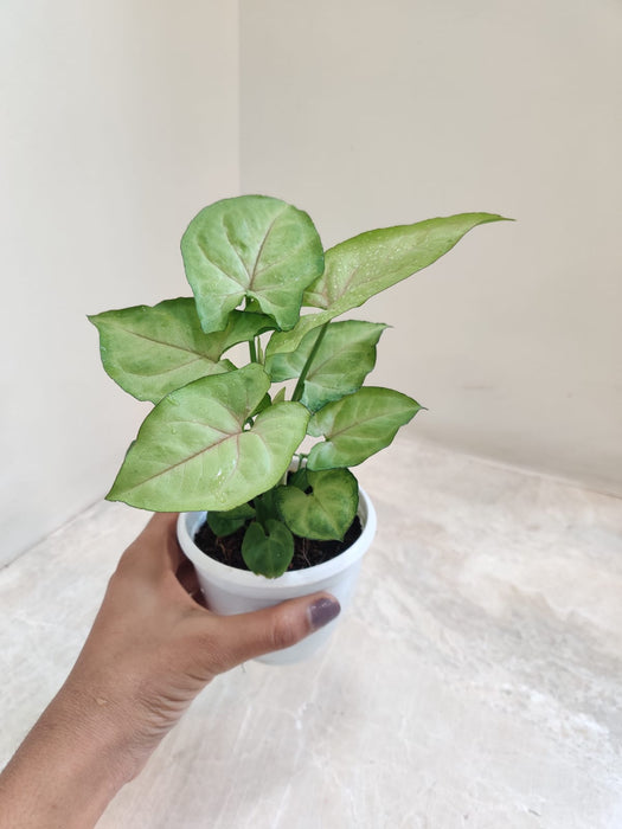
width across the potted plant seen at [270, 402] = 0.190 m
width across the white plastic pot = 0.099 m
distance from the white plastic pot seen at [281, 589] to the green leaf seen at [376, 268] = 0.167 m
longest extent of the pot rim = 0.091 m
dist the potted plant seen at [270, 402] to the pot rim seen at [288, 577] = 0.089 m
